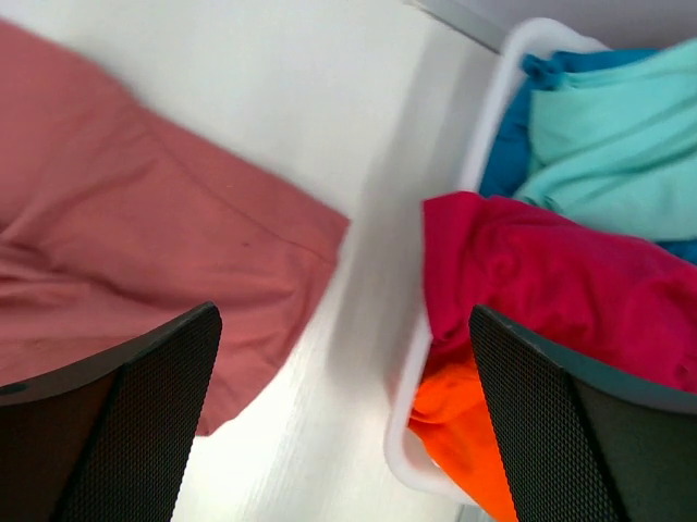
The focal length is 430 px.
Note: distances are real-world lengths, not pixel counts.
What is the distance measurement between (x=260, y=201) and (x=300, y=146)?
0.06 m

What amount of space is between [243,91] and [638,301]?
32.0cm

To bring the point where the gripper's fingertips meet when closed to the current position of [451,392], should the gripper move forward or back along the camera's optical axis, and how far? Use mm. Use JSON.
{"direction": "forward", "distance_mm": 133}

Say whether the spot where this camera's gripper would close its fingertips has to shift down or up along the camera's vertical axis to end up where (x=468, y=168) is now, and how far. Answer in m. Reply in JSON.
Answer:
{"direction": "up", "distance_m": 0.081}

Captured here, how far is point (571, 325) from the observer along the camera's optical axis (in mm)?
267

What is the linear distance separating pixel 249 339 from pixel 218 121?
179 mm

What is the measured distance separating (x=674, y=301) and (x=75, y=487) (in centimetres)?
30.6

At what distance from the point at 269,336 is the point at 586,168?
0.942 feet

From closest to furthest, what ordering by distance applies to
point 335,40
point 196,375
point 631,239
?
point 196,375
point 631,239
point 335,40

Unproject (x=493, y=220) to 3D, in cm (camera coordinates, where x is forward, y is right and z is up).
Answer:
(29.4, 9.9, 2.8)

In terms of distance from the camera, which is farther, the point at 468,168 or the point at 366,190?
the point at 366,190

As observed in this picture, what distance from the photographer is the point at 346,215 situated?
373 millimetres

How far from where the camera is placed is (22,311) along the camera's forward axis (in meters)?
0.30

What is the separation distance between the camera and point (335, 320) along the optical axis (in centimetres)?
37.3

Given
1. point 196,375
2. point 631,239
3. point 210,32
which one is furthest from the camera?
point 210,32

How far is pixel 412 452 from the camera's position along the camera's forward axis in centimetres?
28.9

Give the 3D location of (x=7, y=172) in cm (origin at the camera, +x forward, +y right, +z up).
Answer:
(29.9, -24.3, 6.3)

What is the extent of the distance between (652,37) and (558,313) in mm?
290

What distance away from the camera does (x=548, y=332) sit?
0.896ft

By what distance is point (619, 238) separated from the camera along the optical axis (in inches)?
10.88

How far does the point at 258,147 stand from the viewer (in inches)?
13.76

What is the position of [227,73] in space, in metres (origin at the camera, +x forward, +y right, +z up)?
(0.340, -0.099, 0.151)

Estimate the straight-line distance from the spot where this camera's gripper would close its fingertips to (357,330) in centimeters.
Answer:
23.4

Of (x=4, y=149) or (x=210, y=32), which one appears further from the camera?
(x=210, y=32)

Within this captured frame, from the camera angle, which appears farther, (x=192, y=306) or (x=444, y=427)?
(x=192, y=306)

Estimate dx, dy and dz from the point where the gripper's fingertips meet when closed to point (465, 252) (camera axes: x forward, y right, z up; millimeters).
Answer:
(132, 79, 23)

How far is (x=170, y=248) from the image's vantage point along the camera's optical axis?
1.089 ft
